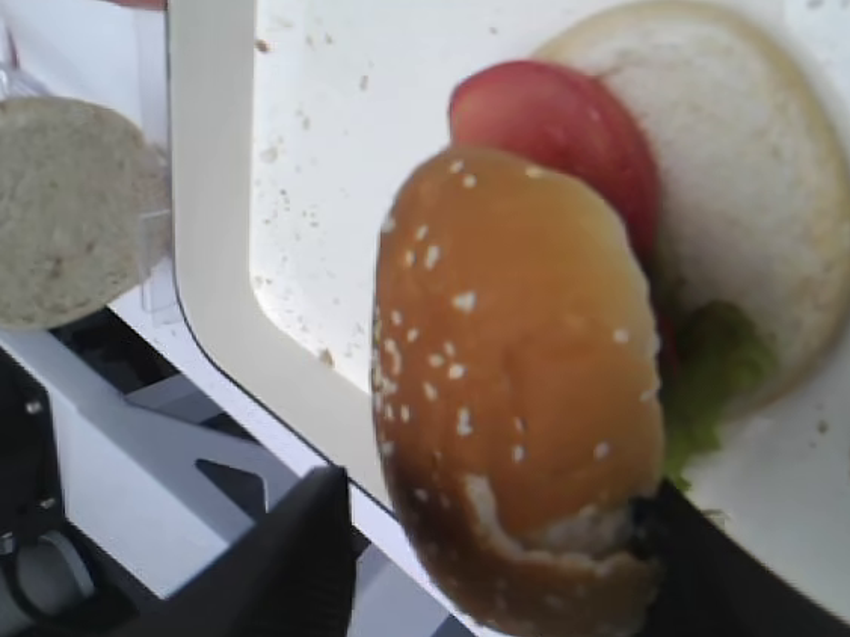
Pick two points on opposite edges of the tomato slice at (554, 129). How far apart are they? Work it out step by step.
Physical size ≈ 4.7 cm
Opposite edges: (473, 76), (659, 198)
Size in pixels = √((659 − 473)² + (198 − 76)²) = 222 px
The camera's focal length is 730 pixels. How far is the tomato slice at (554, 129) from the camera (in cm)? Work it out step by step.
Distance = focal length × physical size ÷ size in pixels = 730 × 4.7 ÷ 222 = 15.5 cm
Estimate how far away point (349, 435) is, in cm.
23.9
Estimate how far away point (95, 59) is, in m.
0.295
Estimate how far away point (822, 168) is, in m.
0.127
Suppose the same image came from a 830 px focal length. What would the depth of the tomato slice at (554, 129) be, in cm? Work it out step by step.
Distance = focal length × physical size ÷ size in pixels = 830 × 4.7 ÷ 222 = 17.6 cm
